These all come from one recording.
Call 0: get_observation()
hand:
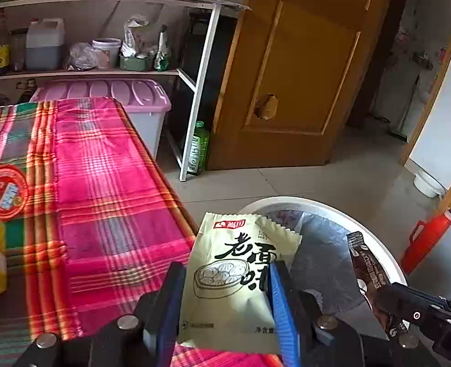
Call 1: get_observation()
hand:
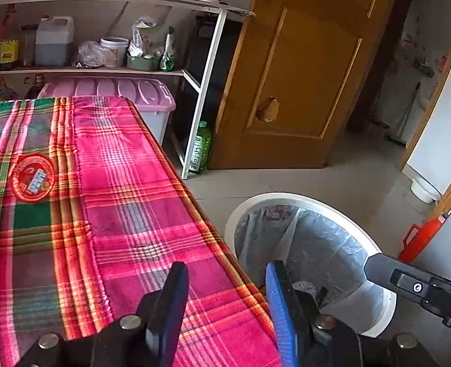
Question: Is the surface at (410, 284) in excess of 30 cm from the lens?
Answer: No.

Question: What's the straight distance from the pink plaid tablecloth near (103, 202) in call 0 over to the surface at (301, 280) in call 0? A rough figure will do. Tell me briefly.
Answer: I get 34 cm.

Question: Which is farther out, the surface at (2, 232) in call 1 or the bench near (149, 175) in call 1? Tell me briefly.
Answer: The bench near (149, 175) in call 1, by depth.

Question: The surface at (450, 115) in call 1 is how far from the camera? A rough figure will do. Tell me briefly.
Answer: 172 cm from the camera.

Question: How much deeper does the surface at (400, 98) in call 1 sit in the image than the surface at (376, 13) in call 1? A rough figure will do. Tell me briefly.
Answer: 178 cm behind.

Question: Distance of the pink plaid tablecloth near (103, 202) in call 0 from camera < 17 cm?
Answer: No.

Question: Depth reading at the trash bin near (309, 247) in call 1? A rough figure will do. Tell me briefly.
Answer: Around 44 cm.

